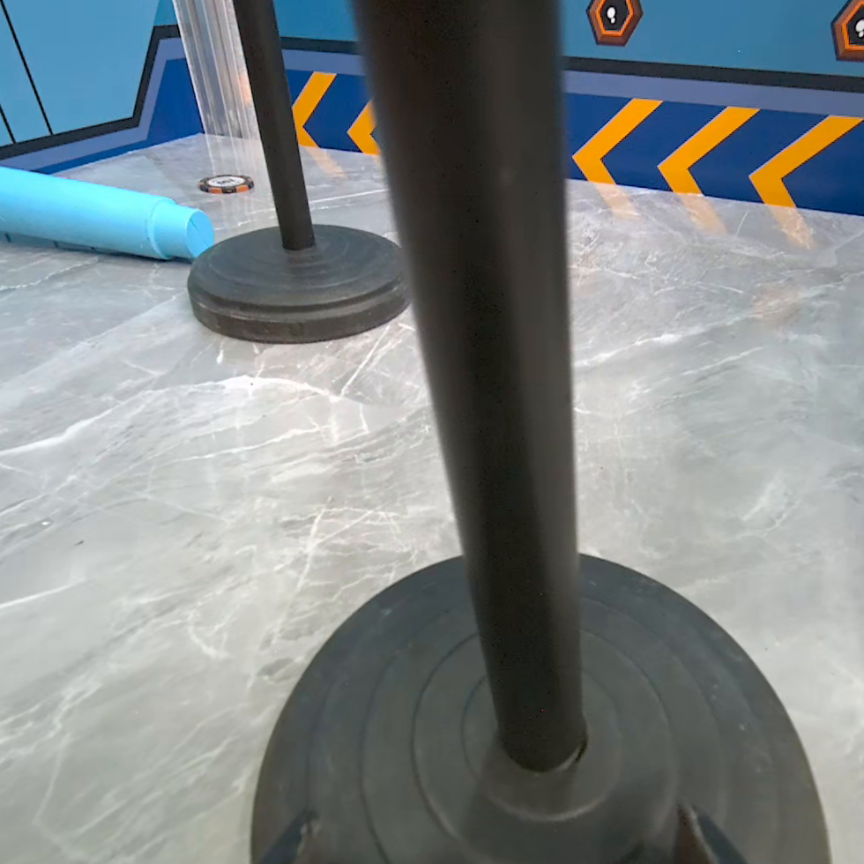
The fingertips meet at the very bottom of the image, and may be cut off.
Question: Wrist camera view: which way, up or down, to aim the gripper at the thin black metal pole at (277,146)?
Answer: Up

